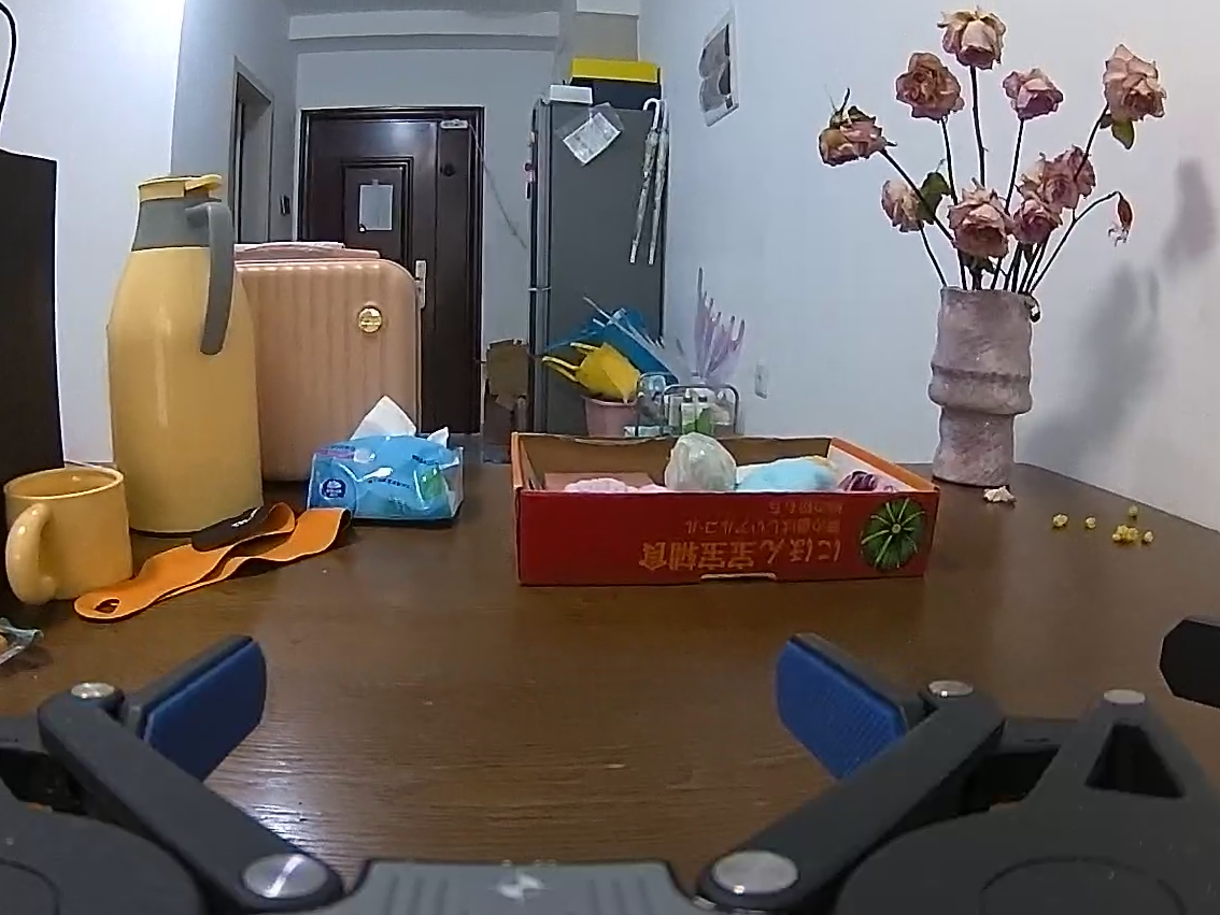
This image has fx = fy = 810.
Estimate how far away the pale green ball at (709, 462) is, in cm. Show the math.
Physical size ~ 5.5 cm
Opposite edges: (668, 462), (735, 462)
Size in the image = 735 - 668 = 67 px
Depth = focal length * physical size / size in the image = 810 * 5.5 / 67 = 66.5 cm
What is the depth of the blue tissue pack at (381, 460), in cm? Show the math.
Physical size ~ 13.5 cm
Opposite edges: (312, 458), (463, 464)
Size in the image = sqrt((463 - 312)**2 + (464 - 458)**2) = 151 px
Depth = focal length * physical size / size in the image = 810 * 13.5 / 151 = 72.4 cm
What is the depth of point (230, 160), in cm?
349.3
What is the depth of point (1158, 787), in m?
0.065
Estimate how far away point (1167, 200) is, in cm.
70.9
